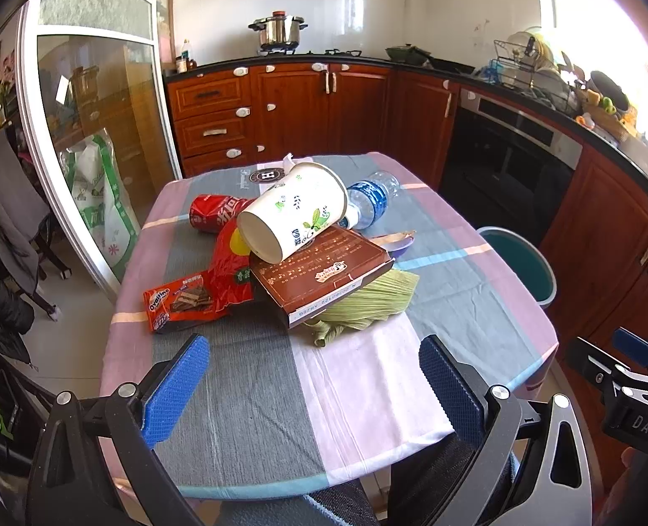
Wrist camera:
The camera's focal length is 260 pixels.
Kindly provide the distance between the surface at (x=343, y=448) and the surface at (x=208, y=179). Approximately 0.565 meters
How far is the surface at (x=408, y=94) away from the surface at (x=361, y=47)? Approximately 0.556 meters
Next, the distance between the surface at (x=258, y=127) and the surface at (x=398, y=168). Approximately 0.936 meters
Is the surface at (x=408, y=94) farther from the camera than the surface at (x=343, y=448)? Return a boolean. True
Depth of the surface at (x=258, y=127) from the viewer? Approximately 1.189 meters
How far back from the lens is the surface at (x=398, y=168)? Approximately 0.578 meters
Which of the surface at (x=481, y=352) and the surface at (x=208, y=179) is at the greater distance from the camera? The surface at (x=208, y=179)
